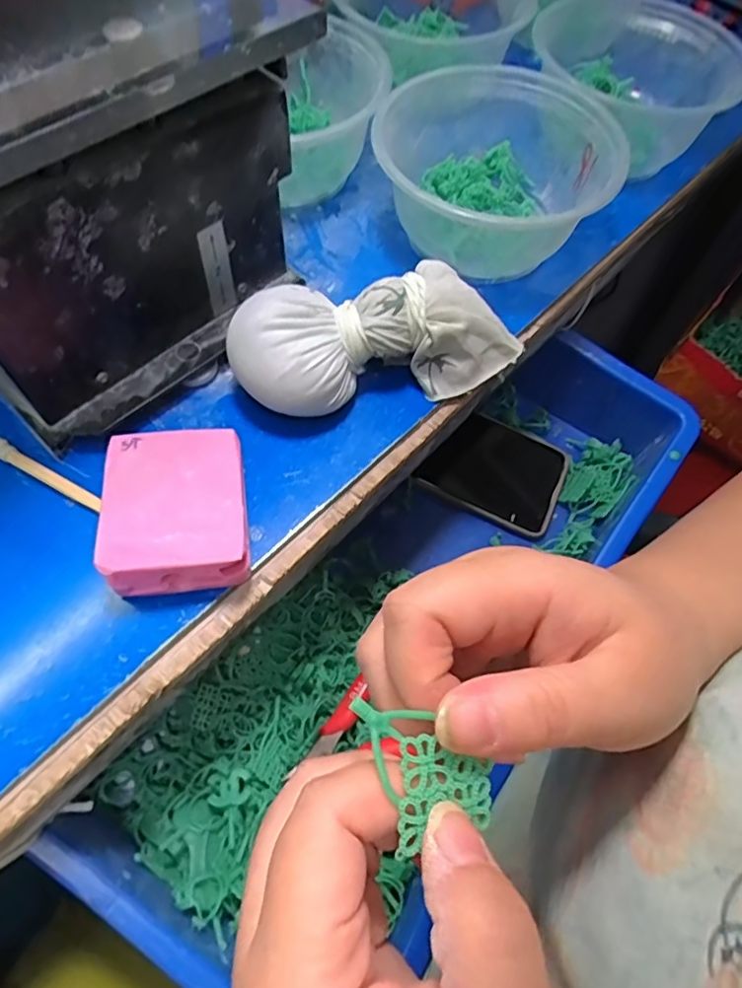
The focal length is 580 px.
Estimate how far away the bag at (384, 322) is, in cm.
28.7
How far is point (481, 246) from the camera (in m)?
0.30
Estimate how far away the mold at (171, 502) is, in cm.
25.3
